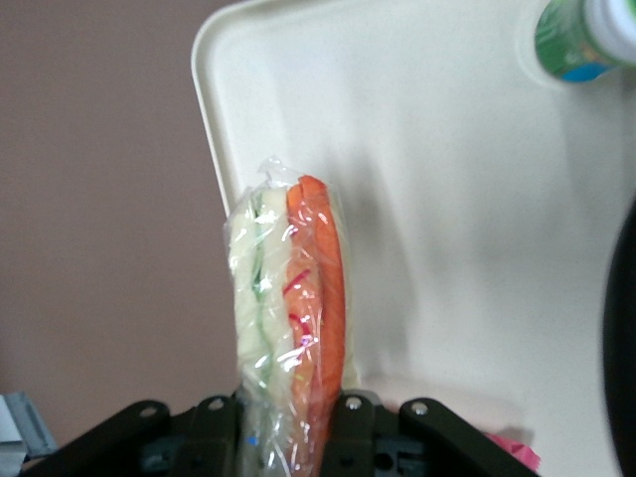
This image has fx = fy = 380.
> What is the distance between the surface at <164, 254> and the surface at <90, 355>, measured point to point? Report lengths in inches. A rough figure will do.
5
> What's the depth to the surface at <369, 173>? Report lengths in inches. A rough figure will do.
10
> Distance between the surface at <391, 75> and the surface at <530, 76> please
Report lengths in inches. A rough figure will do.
3
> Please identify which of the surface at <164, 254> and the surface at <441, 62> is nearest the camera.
surface at <441, 62>
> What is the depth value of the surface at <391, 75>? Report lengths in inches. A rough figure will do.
9
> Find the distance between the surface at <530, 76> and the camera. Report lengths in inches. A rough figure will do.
9
